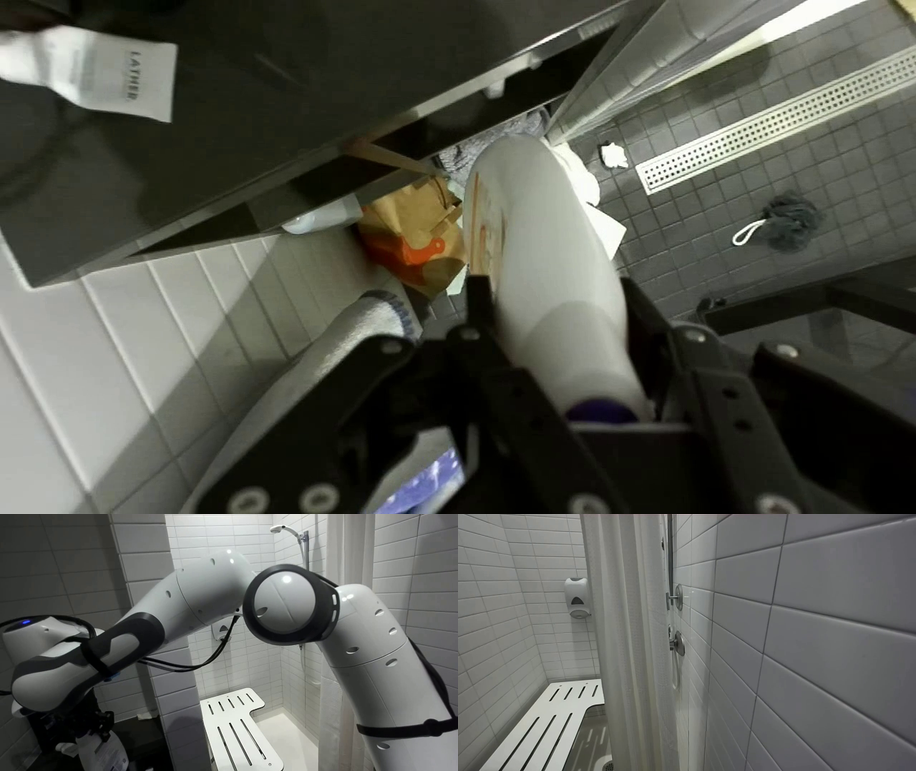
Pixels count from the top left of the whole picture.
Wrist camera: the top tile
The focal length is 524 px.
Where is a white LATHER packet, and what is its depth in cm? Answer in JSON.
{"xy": [124, 75], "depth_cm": 32.2}
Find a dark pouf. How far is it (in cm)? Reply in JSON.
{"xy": [791, 222], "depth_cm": 119.2}
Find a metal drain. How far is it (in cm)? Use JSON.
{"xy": [773, 117], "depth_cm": 118.2}
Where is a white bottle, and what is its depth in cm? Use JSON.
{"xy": [553, 235], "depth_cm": 15.7}
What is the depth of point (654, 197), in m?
1.231
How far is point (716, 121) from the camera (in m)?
1.198
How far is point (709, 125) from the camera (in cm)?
120.1
